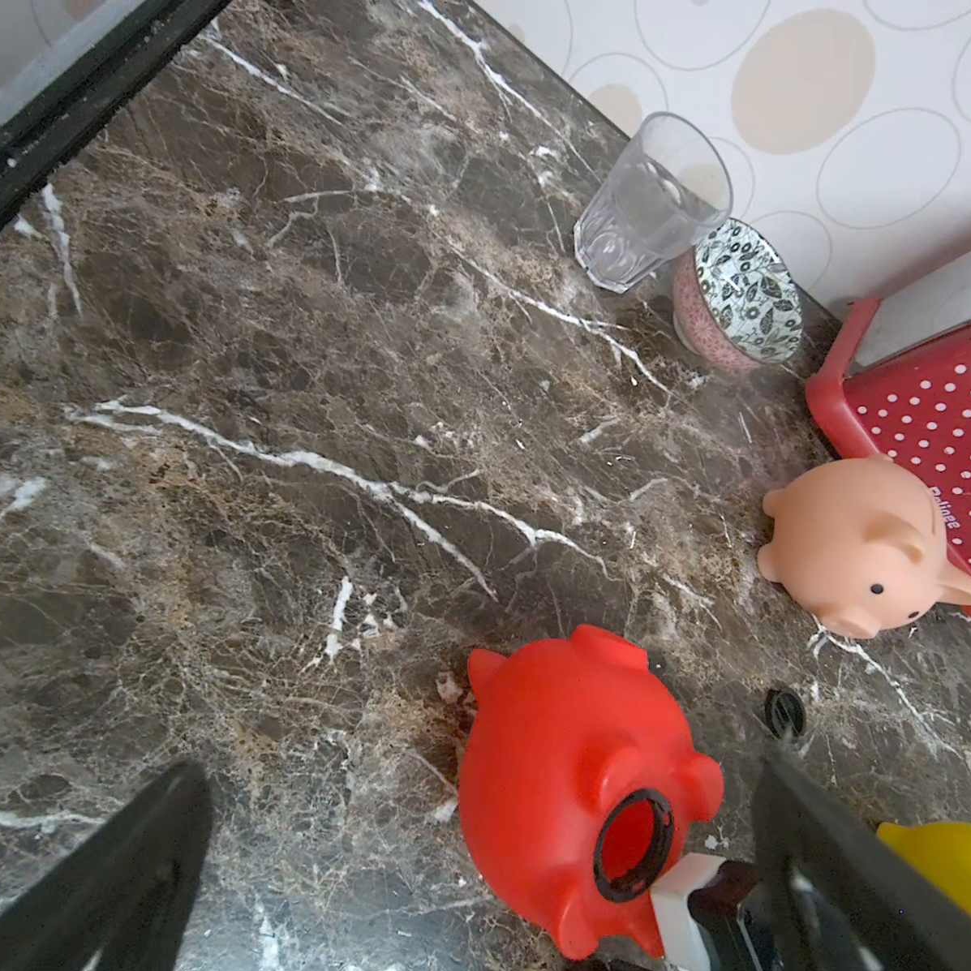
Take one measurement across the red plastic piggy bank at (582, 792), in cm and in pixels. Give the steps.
True span ≈ 11.4 cm
Edges: (459, 792), (722, 792)
Apparent span = 722 - 459 = 263 px
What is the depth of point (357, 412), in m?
0.320
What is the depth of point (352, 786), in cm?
26.9
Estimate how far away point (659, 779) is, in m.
0.224
